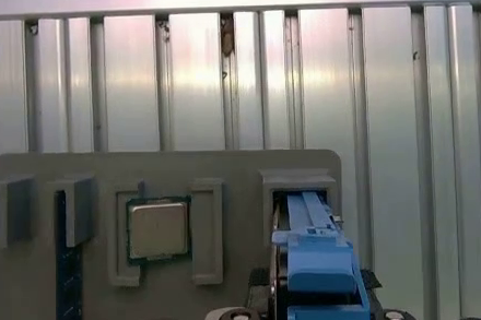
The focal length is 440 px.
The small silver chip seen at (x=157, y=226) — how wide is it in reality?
0.033 m

